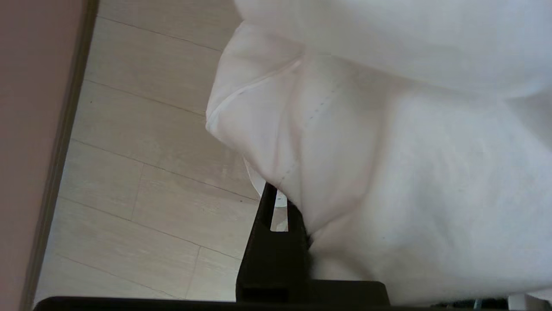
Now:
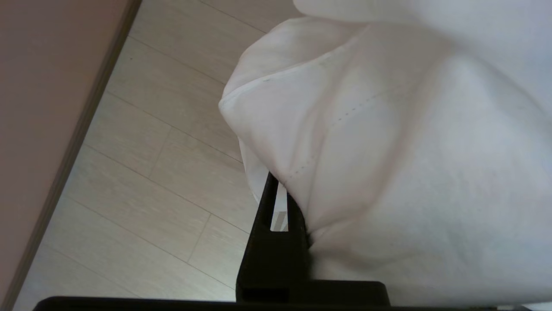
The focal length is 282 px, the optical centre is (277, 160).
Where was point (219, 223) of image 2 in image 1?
[210, 255]
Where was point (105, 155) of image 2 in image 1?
[82, 205]
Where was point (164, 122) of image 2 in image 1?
[135, 160]
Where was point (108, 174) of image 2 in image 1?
[89, 223]
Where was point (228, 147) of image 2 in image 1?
[205, 174]
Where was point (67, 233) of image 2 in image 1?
[58, 291]
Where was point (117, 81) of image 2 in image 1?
[81, 127]
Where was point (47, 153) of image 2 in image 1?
[20, 215]
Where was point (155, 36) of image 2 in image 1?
[110, 75]
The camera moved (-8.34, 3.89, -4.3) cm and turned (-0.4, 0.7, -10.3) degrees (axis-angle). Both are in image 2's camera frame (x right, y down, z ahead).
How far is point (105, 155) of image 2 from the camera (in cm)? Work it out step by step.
Same point in image 1: (82, 205)
Lens distortion: small
Corrected for the turn = (82, 205) rotated by (0.4, -0.7, 10.3) degrees = (72, 167)
Disparity in x = 72 - 105 = -33 px
Pixels from centre = 72 - 277 = -205 px
Depth = (focal length * move right - pixels from centre * move ahead) / disparity = (282 * (-8.34) - (-205) * (-4.3)) / (-33) = (-2351.88 - 881.5) / (-33) = -3233.38 / (-33) = 98.0 cm
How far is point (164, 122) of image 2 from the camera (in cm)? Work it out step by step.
Same point in image 1: (135, 160)
Lens distortion: small
Corrected for the turn = (135, 160) rotated by (0.4, -0.7, 10.3) degrees = (133, 132)
Disparity in x = 133 - 164 = -31 px
Pixels from centre = 133 - 277 = -144 px
Depth = (focal length * move right - pixels from centre * move ahead) / disparity = (282 * (-8.34) - (-144) * (-4.3)) / (-31) = (-2351.88 - 619.2) / (-31) = -2971.08 / (-31) = 95.8 cm
